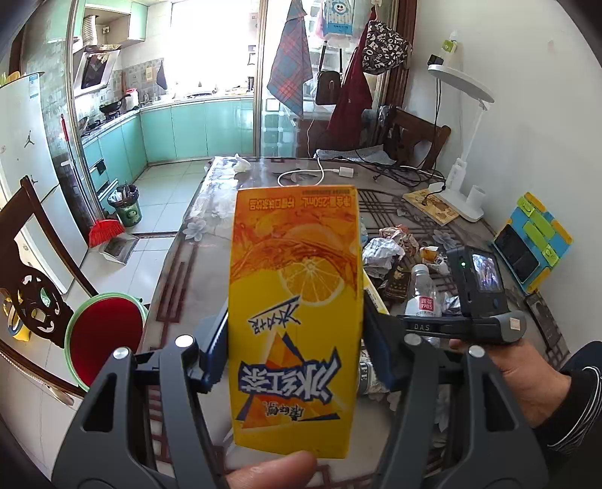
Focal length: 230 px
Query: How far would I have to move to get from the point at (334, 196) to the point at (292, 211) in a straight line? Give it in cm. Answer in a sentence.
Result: A straight line from the point at (334, 196) to the point at (292, 211) would be 1.9 centimetres long.
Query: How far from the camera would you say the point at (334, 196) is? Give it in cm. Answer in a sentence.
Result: The estimated depth of the point at (334, 196) from the camera is 9.5 centimetres.
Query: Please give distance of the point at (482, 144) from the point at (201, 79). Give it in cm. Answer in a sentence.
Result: The point at (482, 144) and the point at (201, 79) are 297.2 centimetres apart.
